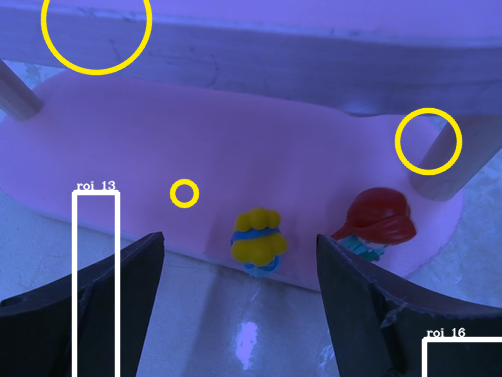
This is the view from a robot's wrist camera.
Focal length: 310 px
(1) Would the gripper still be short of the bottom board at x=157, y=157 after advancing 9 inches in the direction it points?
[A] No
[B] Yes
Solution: [A]
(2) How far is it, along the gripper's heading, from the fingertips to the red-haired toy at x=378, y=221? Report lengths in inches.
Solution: 0.4 inches.
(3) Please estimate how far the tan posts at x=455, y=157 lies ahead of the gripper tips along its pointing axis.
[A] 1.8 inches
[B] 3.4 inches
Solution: [A]
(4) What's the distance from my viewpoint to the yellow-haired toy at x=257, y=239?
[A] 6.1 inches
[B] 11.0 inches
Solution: [A]
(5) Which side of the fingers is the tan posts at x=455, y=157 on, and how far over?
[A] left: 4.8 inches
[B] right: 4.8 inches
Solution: [B]
